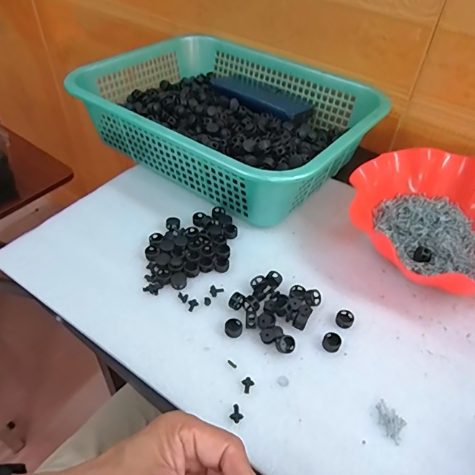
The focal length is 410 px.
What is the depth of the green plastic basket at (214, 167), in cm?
59.4
